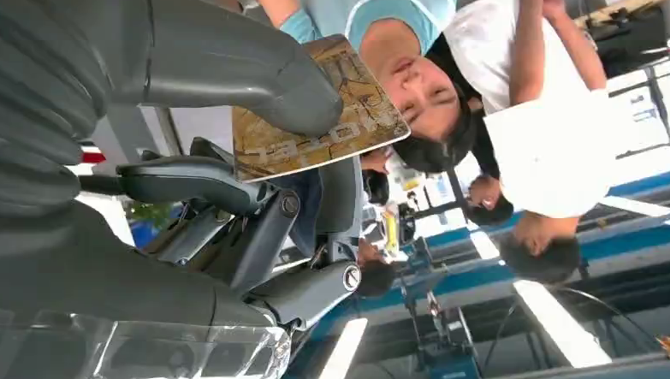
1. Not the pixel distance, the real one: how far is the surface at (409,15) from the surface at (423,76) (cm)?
15.7 cm.
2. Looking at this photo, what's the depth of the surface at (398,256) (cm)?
189.6 cm.
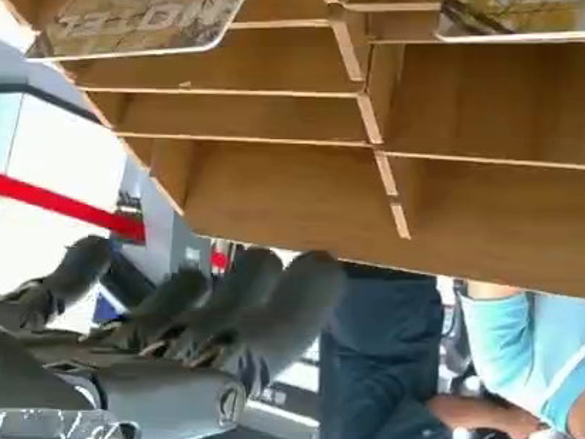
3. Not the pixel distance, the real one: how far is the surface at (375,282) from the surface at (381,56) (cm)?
155.0 cm.
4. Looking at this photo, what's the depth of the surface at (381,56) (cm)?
17.5 cm.
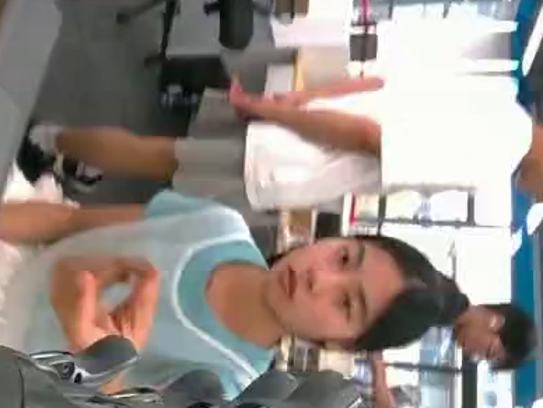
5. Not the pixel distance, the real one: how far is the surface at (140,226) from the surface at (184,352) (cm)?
23.7 cm.
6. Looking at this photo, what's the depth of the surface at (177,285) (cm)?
96.5 cm.
